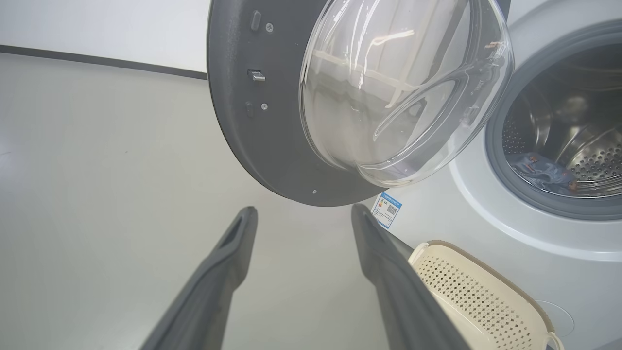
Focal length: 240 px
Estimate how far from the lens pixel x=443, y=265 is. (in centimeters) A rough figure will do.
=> 57cm.
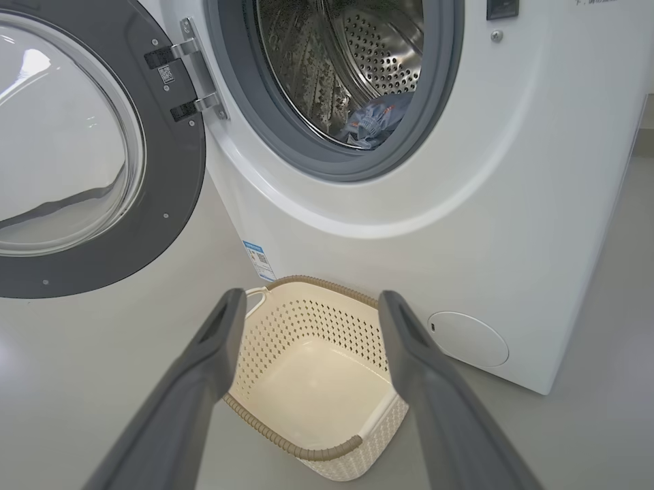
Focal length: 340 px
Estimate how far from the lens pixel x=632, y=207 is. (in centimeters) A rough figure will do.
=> 67cm.
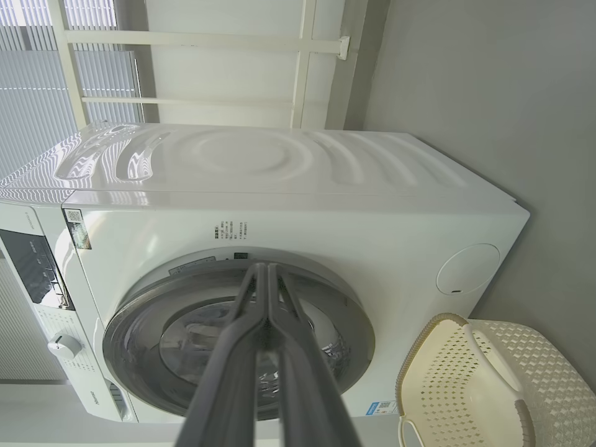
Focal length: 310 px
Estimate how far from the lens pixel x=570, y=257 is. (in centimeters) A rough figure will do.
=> 44cm.
